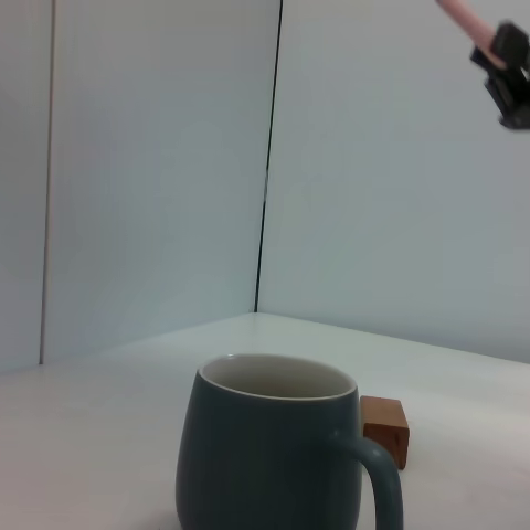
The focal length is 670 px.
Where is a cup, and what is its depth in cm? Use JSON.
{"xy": [273, 452], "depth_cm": 29.1}
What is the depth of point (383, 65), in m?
0.846
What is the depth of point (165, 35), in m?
0.693
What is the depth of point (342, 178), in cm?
88.4
